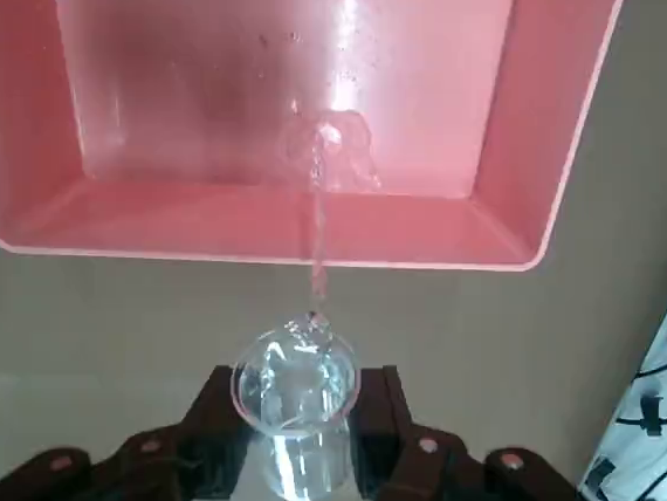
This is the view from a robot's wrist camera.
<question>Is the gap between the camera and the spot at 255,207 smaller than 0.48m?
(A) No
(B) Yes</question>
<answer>B</answer>
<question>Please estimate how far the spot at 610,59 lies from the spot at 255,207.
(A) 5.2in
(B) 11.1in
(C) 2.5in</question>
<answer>B</answer>
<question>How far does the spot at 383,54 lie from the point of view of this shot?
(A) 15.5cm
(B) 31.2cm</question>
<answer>B</answer>
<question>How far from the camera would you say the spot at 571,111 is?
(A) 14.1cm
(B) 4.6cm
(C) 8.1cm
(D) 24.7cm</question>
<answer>D</answer>
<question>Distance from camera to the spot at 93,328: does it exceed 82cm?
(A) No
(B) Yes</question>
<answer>A</answer>
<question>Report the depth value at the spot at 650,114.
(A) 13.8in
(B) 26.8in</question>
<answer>A</answer>
